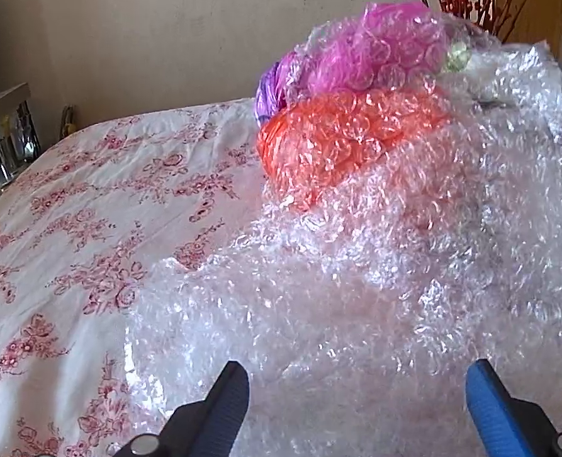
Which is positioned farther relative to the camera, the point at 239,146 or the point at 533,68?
the point at 239,146

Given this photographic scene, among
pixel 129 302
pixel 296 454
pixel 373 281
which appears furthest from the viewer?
pixel 129 302

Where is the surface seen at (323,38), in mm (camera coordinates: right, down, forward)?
(20, -115, 213)

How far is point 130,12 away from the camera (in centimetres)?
73.3

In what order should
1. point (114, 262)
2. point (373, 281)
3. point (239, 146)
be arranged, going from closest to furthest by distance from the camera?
point (373, 281) < point (114, 262) < point (239, 146)

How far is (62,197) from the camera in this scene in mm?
285

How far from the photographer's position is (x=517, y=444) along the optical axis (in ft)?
0.198

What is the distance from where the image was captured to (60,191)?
0.295 m

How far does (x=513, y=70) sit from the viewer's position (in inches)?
8.68

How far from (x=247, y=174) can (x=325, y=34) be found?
10.8cm

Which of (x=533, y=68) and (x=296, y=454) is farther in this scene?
(x=533, y=68)

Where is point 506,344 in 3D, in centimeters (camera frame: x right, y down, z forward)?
(7.3, 3.7, 10.6)

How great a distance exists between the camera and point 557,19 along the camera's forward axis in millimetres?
554

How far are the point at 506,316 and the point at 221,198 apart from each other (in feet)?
0.604

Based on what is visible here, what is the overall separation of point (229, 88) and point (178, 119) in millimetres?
502

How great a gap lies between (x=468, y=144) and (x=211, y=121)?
0.261 metres

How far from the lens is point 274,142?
20.4 cm

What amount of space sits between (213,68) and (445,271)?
0.799 meters

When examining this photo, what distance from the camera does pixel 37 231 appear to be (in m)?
0.251

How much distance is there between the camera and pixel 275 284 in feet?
0.443

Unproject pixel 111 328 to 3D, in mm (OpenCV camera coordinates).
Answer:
(-83, 44, 169)

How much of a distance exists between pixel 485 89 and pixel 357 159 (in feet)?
0.434

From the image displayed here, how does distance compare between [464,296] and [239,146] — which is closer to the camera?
[464,296]
